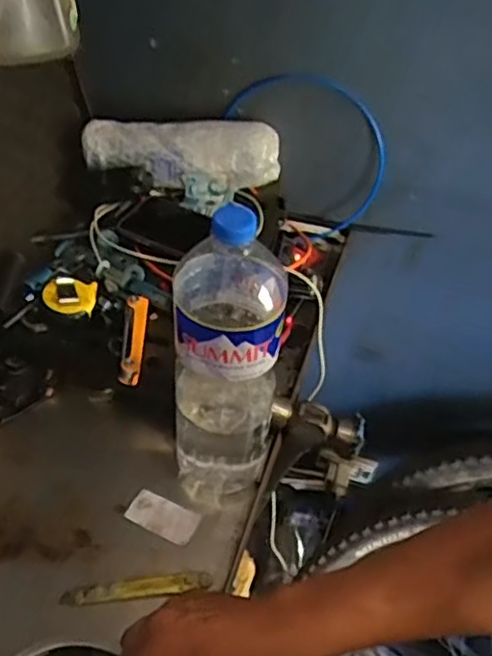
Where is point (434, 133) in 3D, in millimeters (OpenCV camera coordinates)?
(225, -232, 799)

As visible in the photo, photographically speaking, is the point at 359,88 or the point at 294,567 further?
the point at 294,567

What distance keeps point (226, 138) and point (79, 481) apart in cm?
45.8

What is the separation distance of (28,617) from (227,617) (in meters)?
0.217

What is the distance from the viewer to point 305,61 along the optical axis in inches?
36.66

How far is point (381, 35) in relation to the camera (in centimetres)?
82.7

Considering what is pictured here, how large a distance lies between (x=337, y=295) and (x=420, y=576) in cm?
63.7

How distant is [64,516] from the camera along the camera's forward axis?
0.625 meters

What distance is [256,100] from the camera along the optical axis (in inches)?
34.59

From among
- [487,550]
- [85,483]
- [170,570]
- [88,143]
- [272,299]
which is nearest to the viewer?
[487,550]

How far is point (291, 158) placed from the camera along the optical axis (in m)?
0.934

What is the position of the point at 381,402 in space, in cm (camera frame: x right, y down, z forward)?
(24.2, 13.4, 117.3)

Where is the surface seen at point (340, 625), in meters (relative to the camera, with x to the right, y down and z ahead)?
(0.062, 0.197, 0.429)

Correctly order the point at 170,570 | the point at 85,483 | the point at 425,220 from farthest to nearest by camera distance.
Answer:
1. the point at 425,220
2. the point at 85,483
3. the point at 170,570

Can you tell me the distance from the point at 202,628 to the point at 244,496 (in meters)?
0.211

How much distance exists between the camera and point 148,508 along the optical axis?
636mm

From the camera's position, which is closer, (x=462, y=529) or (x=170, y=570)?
(x=462, y=529)

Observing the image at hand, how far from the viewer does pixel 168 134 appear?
83.1 cm

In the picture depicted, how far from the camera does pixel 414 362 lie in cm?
107.8

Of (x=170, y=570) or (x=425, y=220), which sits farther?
(x=425, y=220)

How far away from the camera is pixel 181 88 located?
88.4 cm

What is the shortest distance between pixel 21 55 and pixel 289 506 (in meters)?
1.046

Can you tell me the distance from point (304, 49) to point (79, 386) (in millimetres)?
546
